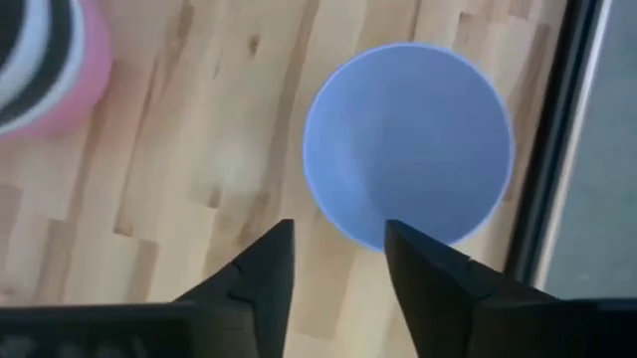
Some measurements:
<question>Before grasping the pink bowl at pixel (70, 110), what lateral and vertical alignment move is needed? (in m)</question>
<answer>0.197 m to the left and 0.018 m up.</answer>
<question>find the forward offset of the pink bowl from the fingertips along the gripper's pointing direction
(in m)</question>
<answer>0.147 m.</answer>
